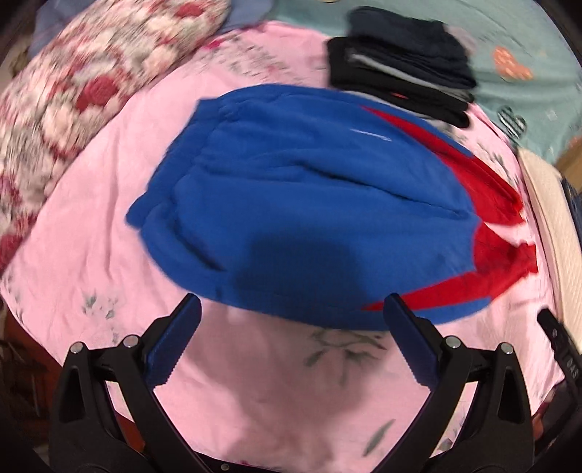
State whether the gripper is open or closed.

The gripper is open, with its two dark fingers spread apart.

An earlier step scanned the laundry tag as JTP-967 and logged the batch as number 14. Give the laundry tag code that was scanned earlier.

The scanned laundry tag code was JTP-967.

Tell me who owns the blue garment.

Can't tell from the photo.

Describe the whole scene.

A blue garment with red bands lies spread out on a pink floral sheet, with a stack of folded dark clothes behind it. Floral fabric is at the upper left and teal fabric is at the upper right. Two black gripper fingers reach in from the bottom of the view.

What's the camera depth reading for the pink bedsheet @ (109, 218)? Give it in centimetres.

17.8

